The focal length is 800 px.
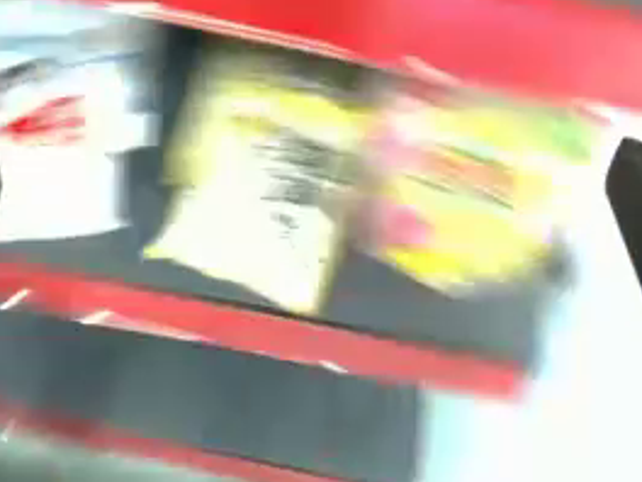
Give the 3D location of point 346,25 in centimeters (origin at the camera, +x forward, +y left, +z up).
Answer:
(30.2, -1.0, 8.1)

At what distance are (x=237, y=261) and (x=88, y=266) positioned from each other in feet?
0.408

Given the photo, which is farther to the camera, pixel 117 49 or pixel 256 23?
pixel 117 49

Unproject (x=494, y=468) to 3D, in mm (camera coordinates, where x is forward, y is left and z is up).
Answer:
(1167, -239, -315)

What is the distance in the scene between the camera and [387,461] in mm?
1089

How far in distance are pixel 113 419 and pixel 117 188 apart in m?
0.447

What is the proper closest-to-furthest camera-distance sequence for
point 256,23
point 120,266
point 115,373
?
1. point 256,23
2. point 120,266
3. point 115,373

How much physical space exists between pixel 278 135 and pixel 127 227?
15.7 cm

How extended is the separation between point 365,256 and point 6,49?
0.361 meters

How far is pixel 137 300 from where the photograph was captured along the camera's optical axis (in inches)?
26.52

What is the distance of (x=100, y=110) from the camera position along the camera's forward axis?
2.221ft

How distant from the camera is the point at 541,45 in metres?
0.309

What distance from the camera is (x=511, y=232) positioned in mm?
655

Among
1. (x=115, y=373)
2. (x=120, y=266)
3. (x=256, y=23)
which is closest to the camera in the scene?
(x=256, y=23)

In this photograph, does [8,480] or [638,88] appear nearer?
[638,88]

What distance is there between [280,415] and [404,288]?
0.430 m

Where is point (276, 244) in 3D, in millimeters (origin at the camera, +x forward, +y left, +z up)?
(681, 38, -3)

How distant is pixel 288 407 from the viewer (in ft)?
3.544

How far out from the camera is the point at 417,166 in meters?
0.615

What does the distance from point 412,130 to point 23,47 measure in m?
0.344

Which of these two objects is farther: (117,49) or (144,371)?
(144,371)

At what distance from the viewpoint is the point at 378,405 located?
110.4cm

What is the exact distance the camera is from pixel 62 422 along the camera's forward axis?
39.89 inches
